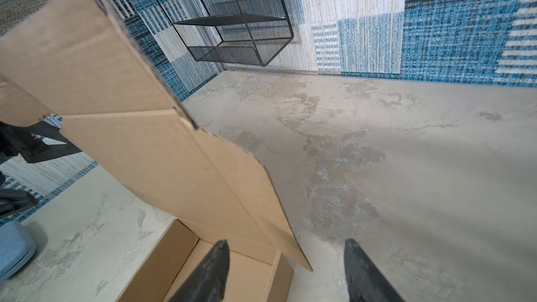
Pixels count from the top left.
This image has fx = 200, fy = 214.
in gripper frame, up/down to the plain brown corrugated cardboard box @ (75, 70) (metres)? Leave out the unit. Count down as positive.
=> -0.072
how much to nudge the hand left or right for the plain brown corrugated cardboard box
Answer in metres. Leave out the unit. Count right as positive.
=> -0.098
Camera distance of the plain brown corrugated cardboard box (metres)? Leave out the unit.
=> 0.094
